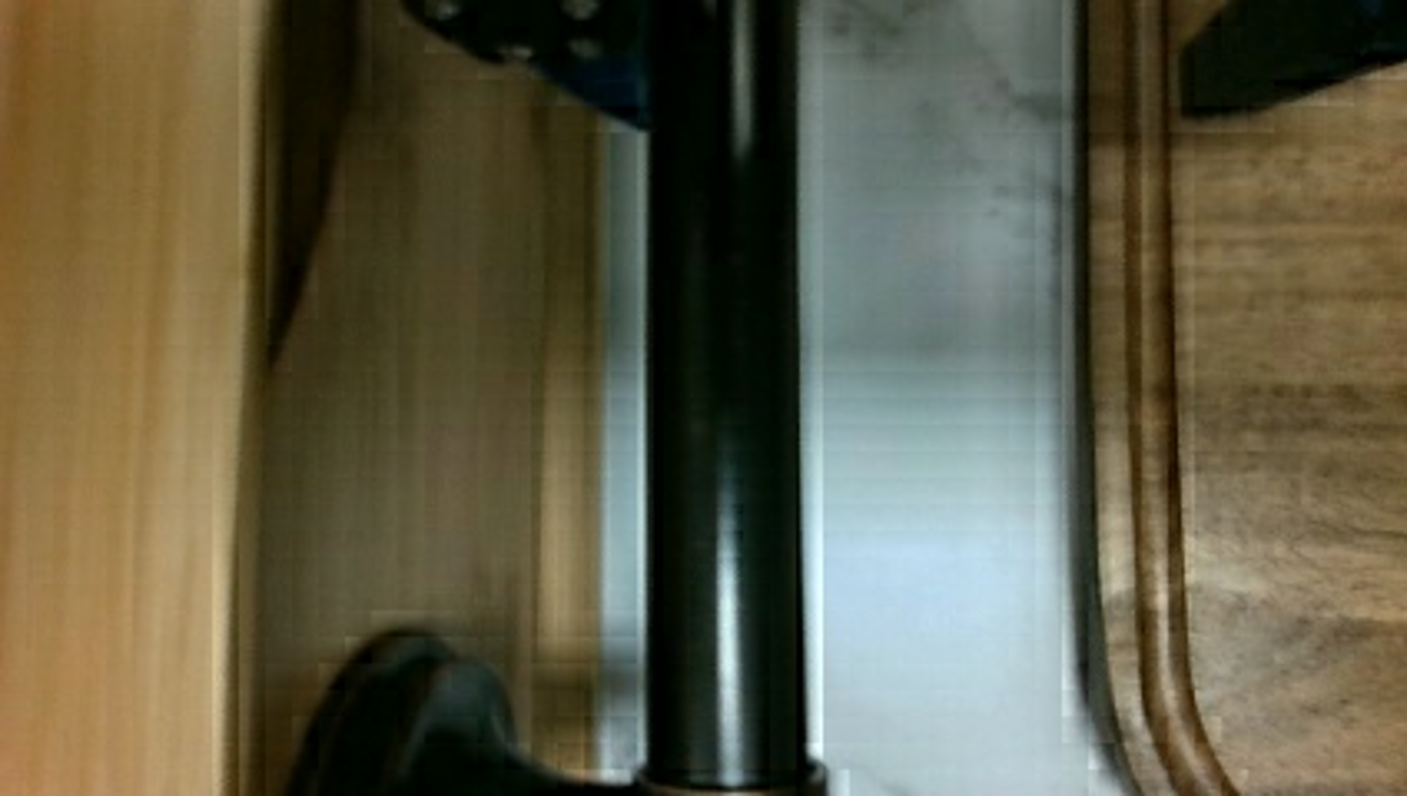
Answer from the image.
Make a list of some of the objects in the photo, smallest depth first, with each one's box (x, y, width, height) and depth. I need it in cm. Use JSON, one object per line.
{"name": "wooden cabinet", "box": [0, 0, 601, 796], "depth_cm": 11.5}
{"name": "wooden cutting board", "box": [1088, 0, 319, 796], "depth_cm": 19.5}

